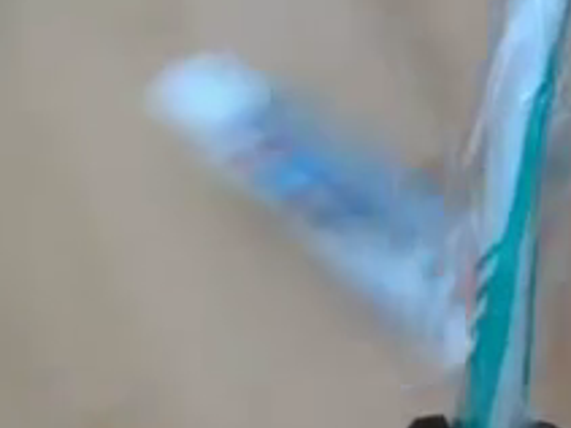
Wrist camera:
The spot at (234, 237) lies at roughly 9 inches from the camera.
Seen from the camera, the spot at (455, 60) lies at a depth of 9 inches.
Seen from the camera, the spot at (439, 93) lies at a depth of 9 inches.
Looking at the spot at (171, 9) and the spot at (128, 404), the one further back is the spot at (171, 9).
